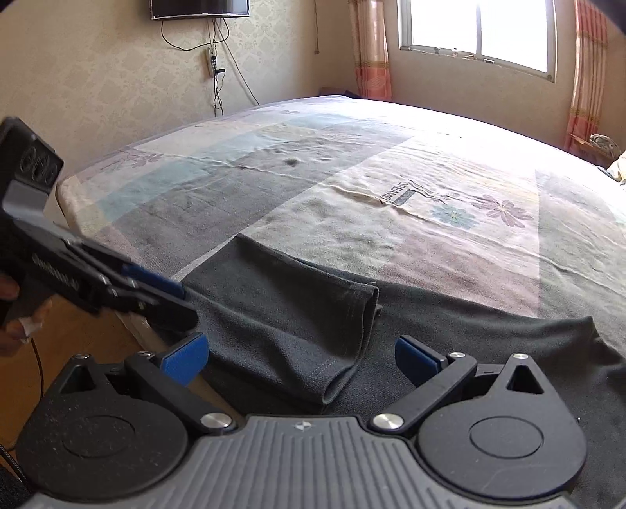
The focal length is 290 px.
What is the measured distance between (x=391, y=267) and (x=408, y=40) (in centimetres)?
277.5

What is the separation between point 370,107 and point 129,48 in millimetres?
1360

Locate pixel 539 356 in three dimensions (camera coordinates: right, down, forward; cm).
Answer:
(18.7, 6.9, 16.7)

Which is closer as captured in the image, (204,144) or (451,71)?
(204,144)

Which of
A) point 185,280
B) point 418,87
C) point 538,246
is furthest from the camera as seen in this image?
point 418,87

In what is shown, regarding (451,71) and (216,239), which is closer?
(216,239)

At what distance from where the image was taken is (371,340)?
0.682 ft

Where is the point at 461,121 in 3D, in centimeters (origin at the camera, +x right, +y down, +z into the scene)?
(72.0, -67.4, 106.2)

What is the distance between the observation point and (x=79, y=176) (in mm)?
714

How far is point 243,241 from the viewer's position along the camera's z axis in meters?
0.302

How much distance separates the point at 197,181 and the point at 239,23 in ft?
6.076

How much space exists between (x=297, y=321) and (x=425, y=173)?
16.48 inches

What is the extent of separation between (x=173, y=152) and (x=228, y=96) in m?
1.344

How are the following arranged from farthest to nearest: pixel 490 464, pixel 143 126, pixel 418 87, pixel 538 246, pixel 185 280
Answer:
pixel 418 87, pixel 143 126, pixel 538 246, pixel 185 280, pixel 490 464

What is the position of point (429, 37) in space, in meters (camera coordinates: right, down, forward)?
(1.120, -2.077, 1.805)

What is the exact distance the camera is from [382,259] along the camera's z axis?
0.299 meters

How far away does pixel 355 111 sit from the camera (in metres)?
1.066

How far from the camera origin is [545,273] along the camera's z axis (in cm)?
26.3

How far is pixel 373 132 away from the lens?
0.730 m

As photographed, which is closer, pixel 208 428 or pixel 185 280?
pixel 208 428

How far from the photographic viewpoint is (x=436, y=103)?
2.029 m

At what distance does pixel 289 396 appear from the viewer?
6.69 inches

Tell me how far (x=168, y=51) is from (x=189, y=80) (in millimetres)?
261
